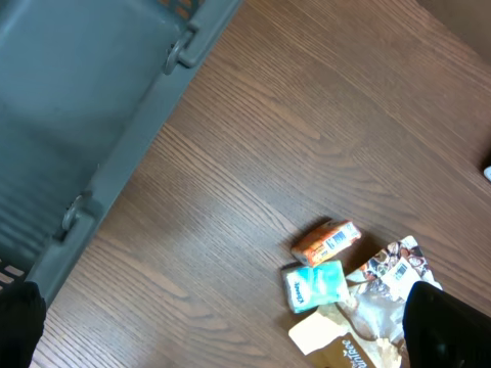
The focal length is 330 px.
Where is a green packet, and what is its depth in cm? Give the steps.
Location: (315, 284)
Opposite edges: (287, 292), (344, 277)
Apparent size = √((344 − 287)² + (292 − 277)²) = 59 px
Real size ≈ 7.7 cm
Distance = focal length × real size ÷ apparent size = 330 × 7.7 ÷ 59 = 43.1 cm
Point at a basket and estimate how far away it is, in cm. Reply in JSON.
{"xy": [32, 86], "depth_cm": 40.7}
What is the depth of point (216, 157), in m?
0.45
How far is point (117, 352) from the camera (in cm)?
42.9
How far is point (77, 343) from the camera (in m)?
0.42
